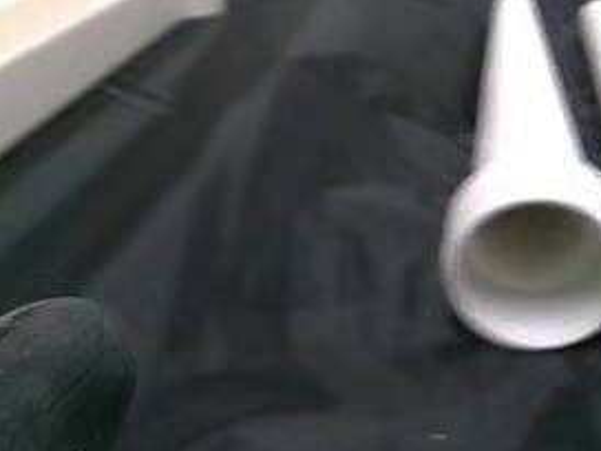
From where this photo was taken, how far away is point [226, 303], in centimetres? Round it. Just the number.
28
Depth reading at point [332, 381], in centimetres? Round it. Just the number.
25
I'm trying to tell which is farther from the camera, point [241, 332] or point [224, 237].
point [224, 237]
